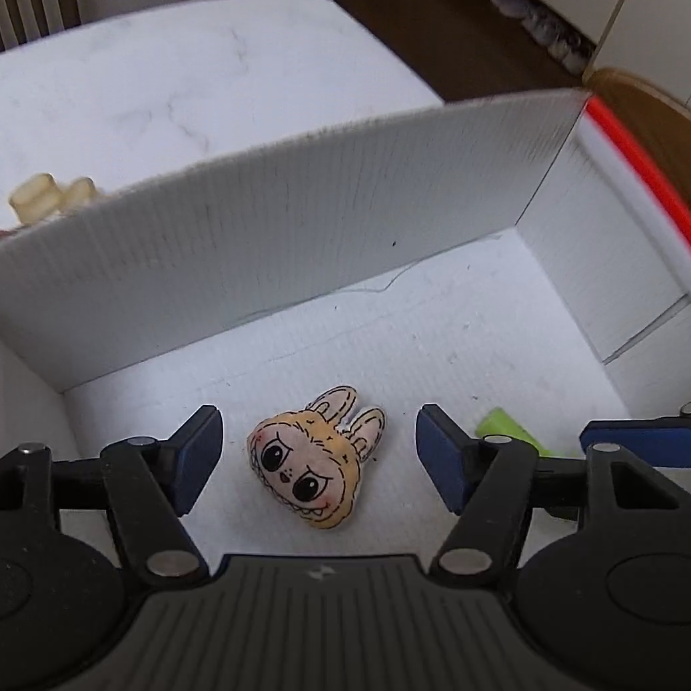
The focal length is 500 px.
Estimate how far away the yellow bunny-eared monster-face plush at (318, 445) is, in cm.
20.3
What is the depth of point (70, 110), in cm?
30.9
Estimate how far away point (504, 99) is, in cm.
18.1
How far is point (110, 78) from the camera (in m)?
0.328
